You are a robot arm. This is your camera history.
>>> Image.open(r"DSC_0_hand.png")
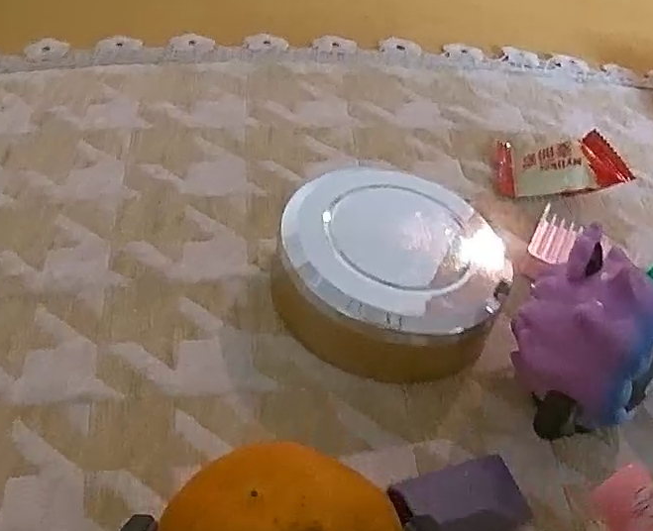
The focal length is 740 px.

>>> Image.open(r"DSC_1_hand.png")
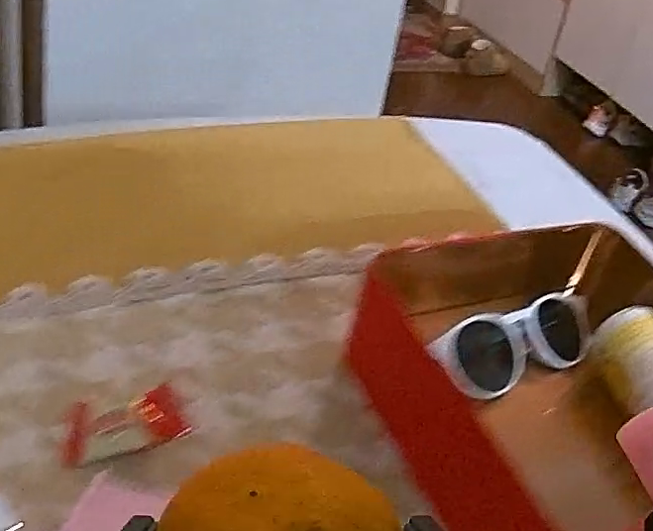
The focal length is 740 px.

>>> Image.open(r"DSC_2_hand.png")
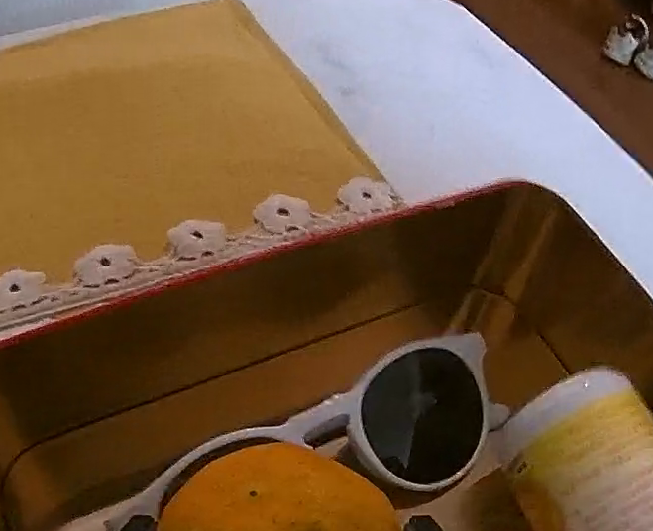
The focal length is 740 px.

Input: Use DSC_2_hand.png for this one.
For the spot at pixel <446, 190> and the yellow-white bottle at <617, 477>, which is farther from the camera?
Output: The spot at pixel <446, 190>
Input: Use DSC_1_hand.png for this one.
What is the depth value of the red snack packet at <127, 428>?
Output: ~31.1 cm
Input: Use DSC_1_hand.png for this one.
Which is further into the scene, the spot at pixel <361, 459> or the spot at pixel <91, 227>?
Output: The spot at pixel <91, 227>
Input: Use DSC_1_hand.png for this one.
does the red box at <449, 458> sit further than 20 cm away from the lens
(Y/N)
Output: Y
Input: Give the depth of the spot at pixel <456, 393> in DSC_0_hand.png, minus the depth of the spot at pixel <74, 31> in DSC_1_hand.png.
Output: -90.4 cm
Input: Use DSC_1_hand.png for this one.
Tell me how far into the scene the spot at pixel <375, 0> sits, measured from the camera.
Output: ~132.2 cm
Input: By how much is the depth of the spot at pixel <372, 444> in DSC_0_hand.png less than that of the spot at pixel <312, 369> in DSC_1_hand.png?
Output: 17.7 cm
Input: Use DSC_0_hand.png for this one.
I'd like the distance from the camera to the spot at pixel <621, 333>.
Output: ~19.0 cm
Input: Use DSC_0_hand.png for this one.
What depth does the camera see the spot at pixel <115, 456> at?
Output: ~18.7 cm
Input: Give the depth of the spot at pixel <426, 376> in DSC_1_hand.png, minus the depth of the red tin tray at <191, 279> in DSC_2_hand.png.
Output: 13.6 cm
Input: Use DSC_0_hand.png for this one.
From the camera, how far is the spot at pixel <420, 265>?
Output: ~22.4 cm
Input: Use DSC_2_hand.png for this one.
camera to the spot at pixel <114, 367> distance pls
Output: ~18.6 cm
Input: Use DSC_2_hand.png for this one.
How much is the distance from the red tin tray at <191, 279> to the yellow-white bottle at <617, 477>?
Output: ~11.8 cm
